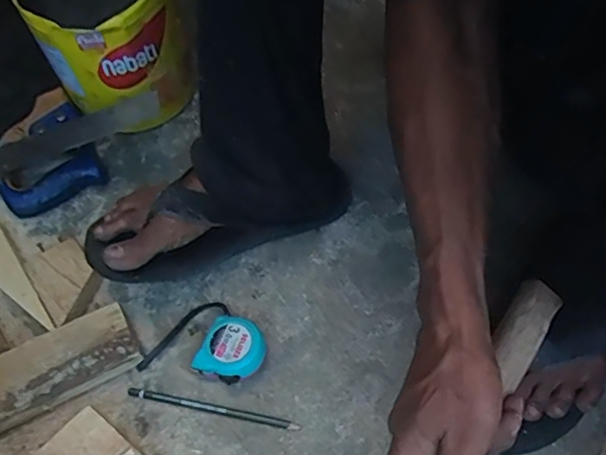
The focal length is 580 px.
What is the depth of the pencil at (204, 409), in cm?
53.6
